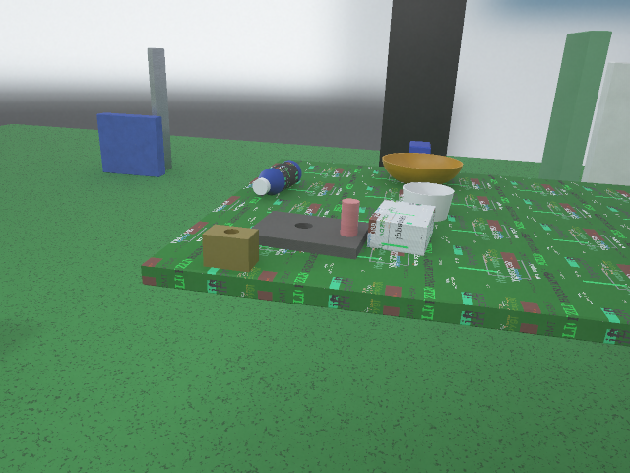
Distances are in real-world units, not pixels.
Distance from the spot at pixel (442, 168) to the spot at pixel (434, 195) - 21 cm
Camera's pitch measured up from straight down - 70 degrees
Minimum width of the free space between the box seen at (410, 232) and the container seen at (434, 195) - 5 cm
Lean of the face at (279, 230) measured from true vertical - 90 degrees
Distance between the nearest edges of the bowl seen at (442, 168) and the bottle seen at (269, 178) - 18 cm
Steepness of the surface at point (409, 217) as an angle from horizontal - 0 degrees
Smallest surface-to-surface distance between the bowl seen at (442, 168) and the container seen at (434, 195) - 11 cm
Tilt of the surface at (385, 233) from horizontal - 90 degrees
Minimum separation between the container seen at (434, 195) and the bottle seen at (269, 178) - 23 cm
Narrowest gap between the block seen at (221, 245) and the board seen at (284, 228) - 5 cm
